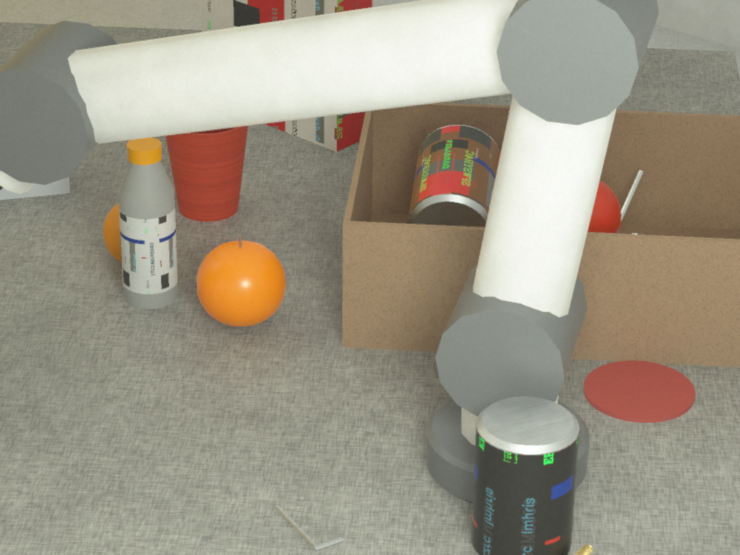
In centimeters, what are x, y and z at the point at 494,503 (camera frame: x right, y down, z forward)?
(8.9, 16.2, 147.5)

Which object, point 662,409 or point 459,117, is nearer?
point 662,409

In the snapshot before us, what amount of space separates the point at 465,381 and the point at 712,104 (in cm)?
82.3

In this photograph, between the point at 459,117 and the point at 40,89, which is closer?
the point at 40,89

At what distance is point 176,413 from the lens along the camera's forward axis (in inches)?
66.27

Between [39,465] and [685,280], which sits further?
[685,280]

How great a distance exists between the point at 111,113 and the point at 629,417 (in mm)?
486

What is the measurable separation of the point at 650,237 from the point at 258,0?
60.0 centimetres

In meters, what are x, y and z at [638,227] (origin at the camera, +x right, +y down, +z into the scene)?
(0.259, -0.049, 1.981)

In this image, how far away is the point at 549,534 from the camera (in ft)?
4.87

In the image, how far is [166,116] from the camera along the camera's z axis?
1556 mm

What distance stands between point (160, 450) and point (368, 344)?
9.14 inches

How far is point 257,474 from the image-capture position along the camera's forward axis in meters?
1.61

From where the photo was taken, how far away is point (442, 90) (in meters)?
1.46

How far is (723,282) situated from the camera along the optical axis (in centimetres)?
172.1

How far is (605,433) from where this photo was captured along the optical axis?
5.462 feet

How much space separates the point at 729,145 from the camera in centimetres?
193.8
